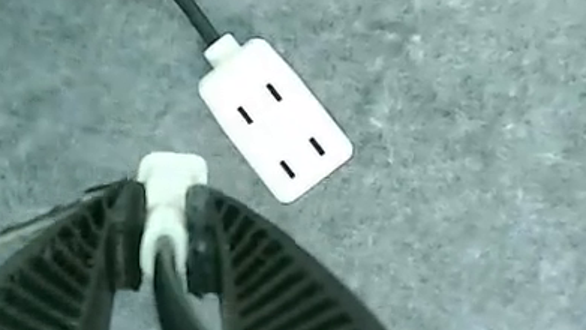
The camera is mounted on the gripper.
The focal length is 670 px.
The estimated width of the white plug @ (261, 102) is 3.0cm.
